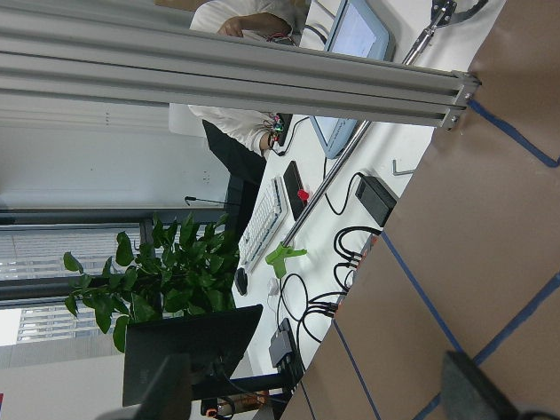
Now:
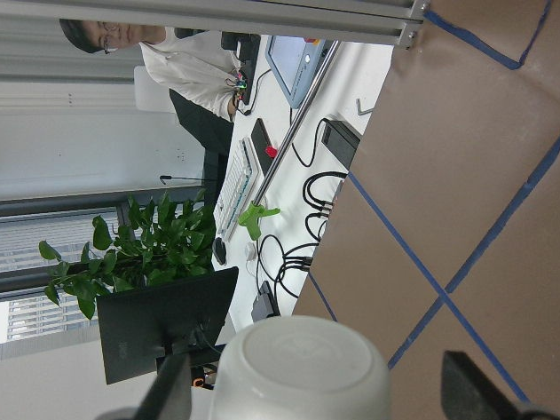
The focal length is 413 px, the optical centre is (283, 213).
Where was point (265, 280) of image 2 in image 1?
[286, 317]
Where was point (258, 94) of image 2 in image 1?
[294, 138]
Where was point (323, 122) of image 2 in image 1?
[358, 175]
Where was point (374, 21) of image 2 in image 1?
[421, 107]
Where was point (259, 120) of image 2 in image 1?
[293, 162]
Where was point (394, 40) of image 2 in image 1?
[437, 122]
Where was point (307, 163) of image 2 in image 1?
[338, 211]
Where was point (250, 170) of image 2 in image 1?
[280, 208]
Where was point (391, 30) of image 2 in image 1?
[434, 114]
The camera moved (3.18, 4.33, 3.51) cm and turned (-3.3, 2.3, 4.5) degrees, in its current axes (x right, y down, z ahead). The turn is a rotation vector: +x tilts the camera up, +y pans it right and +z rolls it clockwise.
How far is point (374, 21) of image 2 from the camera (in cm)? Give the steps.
Same point in image 1: (421, 107)
Lens distortion: small
Without the rotation = (421, 107) rotated by (3.3, -2.3, -4.5) degrees = (395, 73)
Disparity in y = 73 - 21 = 52 px
Pixels from centre = 73 - 213 = -140 px
Depth = (focal length * move down - pixels from centre * move ahead) / disparity = (413 * 4.33 - (-140) * 3.51) / 52 = (1788.29 - (-491.4)) / 52 = 2279.69 / 52 = 43.8 cm
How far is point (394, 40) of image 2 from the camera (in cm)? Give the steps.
Same point in image 1: (437, 122)
Lens distortion: small
Without the rotation = (437, 122) rotated by (3.3, -2.3, -4.5) degrees = (412, 87)
Disparity in y = 87 - 40 = 47 px
Pixels from centre = 87 - 213 = -126 px
Depth = (focal length * move down - pixels from centre * move ahead) / disparity = (413 * 4.33 - (-126) * 3.51) / 47 = (1788.29 - (-442.26)) / 47 = 2230.55 / 47 = 47.5 cm
